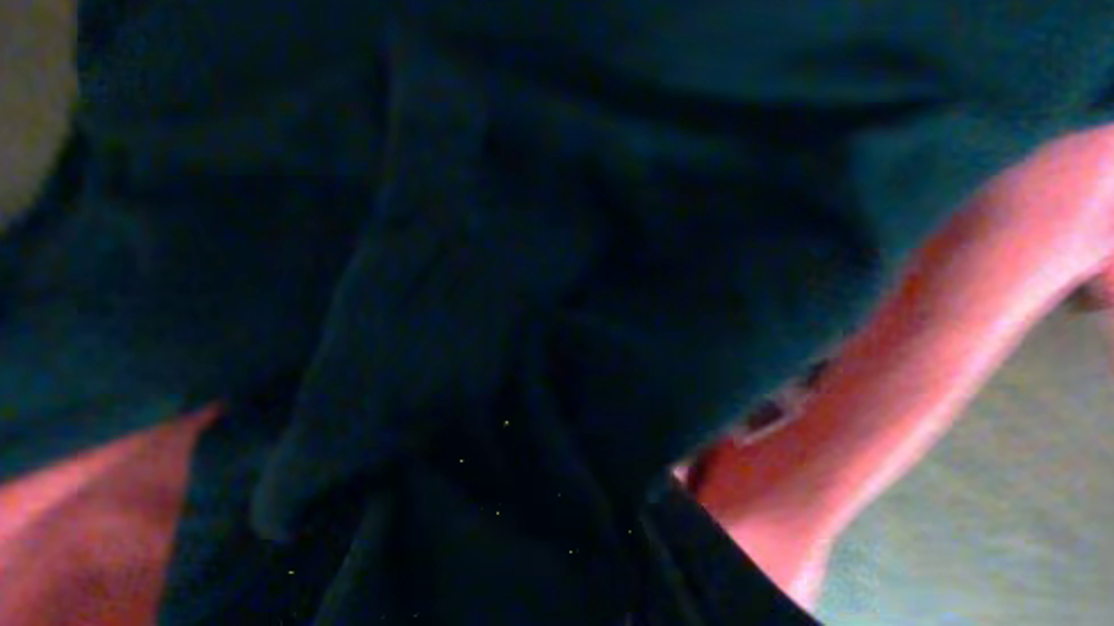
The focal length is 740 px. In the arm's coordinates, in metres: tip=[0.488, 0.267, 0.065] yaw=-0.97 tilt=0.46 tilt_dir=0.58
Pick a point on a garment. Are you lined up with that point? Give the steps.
Garment: pixel (557, 83)
Spot straight below the gripper: (509, 467)
Gap right in the image ~ 0.007 m
Gap up in the image ~ 0.058 m
Image right, in the arm's axes = (cos(yaw), sin(yaw)) = (cos(-0.97), sin(-0.97)) = (0.565, -0.825)
Image up, in the arm's axes = (-sin(yaw), cos(yaw)) = (0.825, 0.565)
Move = gap right * image right + gap up * image up = 0.007 * (0.565, -0.825) + 0.058 * (0.825, 0.565) = (0.052, 0.027) m
New position = tip + move = (0.488, 0.267) + (0.052, 0.027) = (0.540, 0.294) m
Distance to move = sqrt(0.052**2 + 0.027**2) = 0.059 m
Lined up (within 0.02 m)? 0.059 >= 0.02, so no
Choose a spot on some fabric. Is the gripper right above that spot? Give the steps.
Fabric: pixel (1110, 219)
Spot straight below the gripper: (509, 467)
Gap right in the image ~ 0.105 m
Gap up in the image ~ 0.035 m
Image right, in the arm's axes = (cos(yaw), sin(yaw)) = (cos(-0.97), sin(-0.97)) = (0.565, -0.825)
Image up, in the arm's axes = (-sin(yaw), cos(yaw)) = (0.825, 0.565)
Move = gap right * image right + gap up * image up = 0.105 * (0.565, -0.825) + 0.035 * (0.825, 0.565) = (0.088, -0.067) m
New position = tip + move = (0.488, 0.267) + (0.088, -0.067) = (0.576, 0.200) m
Distance to move = sqrt(0.088**2 + (-0.067)**2) = 0.111 m
Lined up (within 0.02 m)? 0.111 >= 0.02, so no
